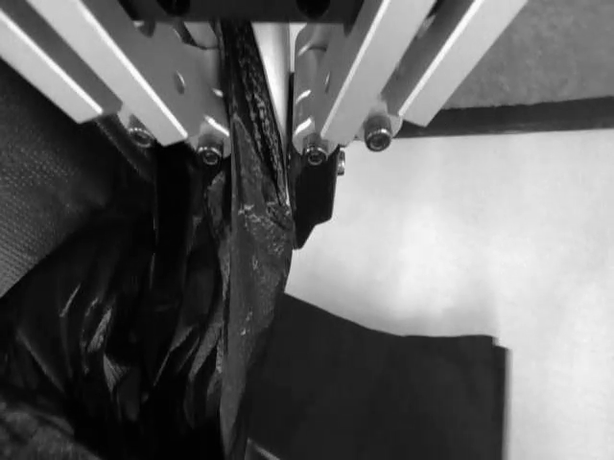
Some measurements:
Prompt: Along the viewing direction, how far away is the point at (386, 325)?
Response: 13.2in

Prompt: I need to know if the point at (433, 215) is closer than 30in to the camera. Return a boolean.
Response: true

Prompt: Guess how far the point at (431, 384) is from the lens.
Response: 9.8in

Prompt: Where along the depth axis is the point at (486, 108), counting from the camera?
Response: 19.3in

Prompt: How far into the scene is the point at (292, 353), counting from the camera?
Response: 12.1in

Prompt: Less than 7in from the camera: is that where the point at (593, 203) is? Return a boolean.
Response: false

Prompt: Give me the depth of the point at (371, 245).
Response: 16.1in

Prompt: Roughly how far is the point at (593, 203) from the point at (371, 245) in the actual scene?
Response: 9.6in

